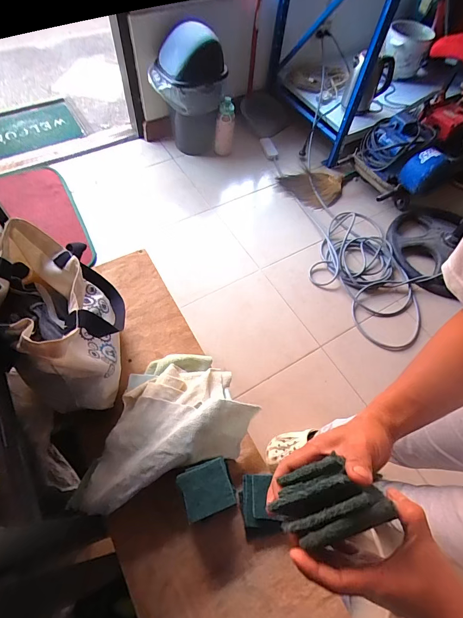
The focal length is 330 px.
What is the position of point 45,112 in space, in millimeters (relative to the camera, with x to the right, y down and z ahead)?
(-1063, -1122, 1908)

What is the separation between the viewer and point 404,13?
194.9cm

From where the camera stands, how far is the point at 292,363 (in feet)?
3.930

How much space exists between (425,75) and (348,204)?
4.315 feet

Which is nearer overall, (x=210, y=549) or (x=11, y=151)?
(x=210, y=549)

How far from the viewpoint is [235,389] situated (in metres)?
1.136

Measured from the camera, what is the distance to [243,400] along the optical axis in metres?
1.110

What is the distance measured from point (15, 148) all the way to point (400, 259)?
6.512 feet

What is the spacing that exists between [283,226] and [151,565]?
1.383 meters

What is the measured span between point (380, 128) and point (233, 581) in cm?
174.0

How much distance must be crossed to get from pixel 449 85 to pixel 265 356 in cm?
180.1

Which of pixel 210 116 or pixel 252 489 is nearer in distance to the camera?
pixel 252 489

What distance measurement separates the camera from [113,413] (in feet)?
2.460

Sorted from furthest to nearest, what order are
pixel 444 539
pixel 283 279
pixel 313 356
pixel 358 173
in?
pixel 358 173
pixel 283 279
pixel 313 356
pixel 444 539

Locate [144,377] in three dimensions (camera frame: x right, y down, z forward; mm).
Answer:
(-186, 147, 714)

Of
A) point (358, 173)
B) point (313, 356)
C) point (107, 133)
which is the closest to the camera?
point (313, 356)

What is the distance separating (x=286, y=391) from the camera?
113.7 centimetres

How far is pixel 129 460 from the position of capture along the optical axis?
0.590 metres

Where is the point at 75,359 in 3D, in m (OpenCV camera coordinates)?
(-0.223, 0.073, 0.477)

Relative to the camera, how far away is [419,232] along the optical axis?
1516 millimetres

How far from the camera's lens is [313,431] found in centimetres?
104.2

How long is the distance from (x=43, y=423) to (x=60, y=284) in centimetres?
27.0

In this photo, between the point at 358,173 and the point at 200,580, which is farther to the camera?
the point at 358,173
